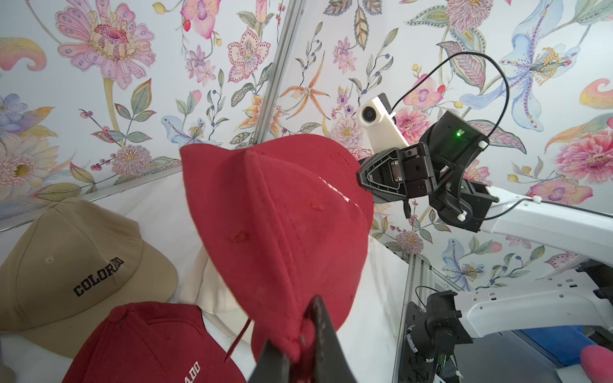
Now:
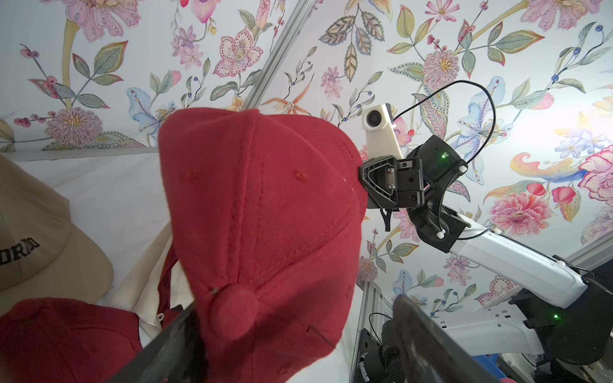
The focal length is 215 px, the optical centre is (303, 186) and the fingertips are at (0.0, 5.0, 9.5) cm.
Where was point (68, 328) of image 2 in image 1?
[147, 324]
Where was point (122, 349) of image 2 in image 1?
[189, 334]
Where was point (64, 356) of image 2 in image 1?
[148, 344]
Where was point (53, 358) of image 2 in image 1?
[141, 346]
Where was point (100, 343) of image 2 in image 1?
[172, 333]
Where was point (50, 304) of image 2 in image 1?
[133, 308]
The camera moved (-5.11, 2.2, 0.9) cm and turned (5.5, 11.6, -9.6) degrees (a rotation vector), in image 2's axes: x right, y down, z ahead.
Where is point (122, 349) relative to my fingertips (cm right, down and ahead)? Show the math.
In image 1: (189, 334)
Lens distortion: small, but non-square pixels can throw off triangulation
Estimated depth ≈ 21.7 cm
Right of the camera ≈ -18.3 cm
Down from the camera ≈ 15.4 cm
Offset = (right, down, depth) − fingertips = (-18.3, 15.4, 21.7) − (0.0, 5.0, 9.5) = (-18.3, 10.4, 12.2) cm
Between the fingers? no
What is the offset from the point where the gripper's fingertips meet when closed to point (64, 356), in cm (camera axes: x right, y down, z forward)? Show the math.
In image 1: (148, 344)
Lens distortion: small, but non-square pixels can throw off triangulation
Estimated depth ≈ 16.7 cm
Right of the camera ≈ -18.6 cm
Down from the camera ≈ 12.4 cm
Offset = (right, down, depth) − fingertips = (-18.6, 12.4, 16.7) − (0.0, 5.0, 9.5) = (-18.6, 7.4, 7.2) cm
Between the fingers? no
